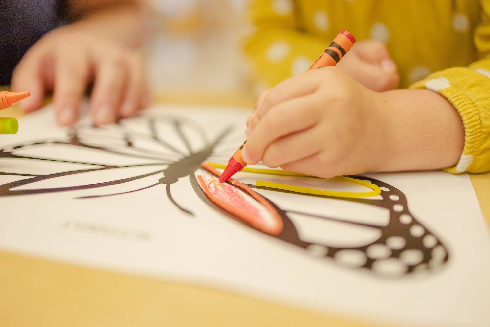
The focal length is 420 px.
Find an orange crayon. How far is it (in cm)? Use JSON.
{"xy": [321, 61], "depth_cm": 17.8}
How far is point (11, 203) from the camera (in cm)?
16.4
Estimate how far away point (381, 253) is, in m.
0.138
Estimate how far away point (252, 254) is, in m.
0.137
